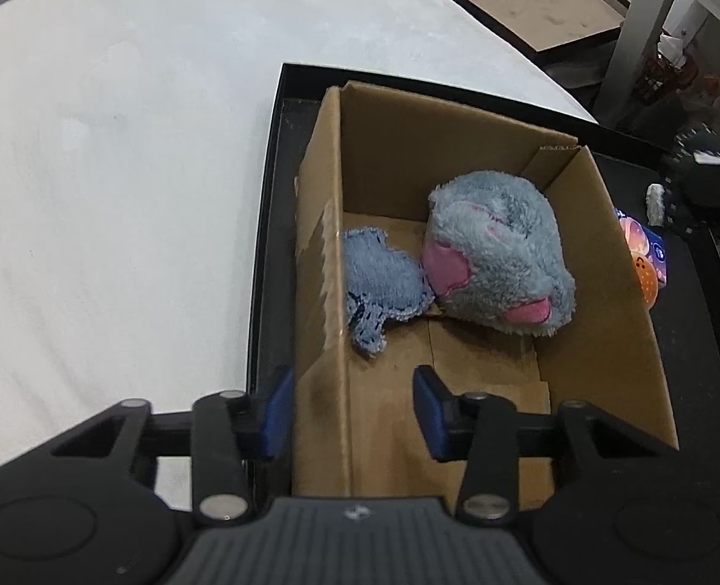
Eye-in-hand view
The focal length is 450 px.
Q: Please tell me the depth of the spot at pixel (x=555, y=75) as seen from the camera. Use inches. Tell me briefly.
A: Depth: 20.3 inches.
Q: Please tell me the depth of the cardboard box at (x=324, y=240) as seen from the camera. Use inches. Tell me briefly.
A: Maybe 6.9 inches.
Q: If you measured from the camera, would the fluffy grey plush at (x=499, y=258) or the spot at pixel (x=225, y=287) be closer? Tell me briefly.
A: The fluffy grey plush at (x=499, y=258), it seems.
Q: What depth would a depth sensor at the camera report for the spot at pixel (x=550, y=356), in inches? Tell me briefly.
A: Approximately 10.0 inches.
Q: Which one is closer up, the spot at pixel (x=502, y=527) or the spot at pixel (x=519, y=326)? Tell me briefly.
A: Going with the spot at pixel (x=502, y=527).
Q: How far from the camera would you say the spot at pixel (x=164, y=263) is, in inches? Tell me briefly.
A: About 9.9 inches.
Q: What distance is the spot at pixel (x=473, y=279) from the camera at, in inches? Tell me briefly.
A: Close to 8.7 inches.
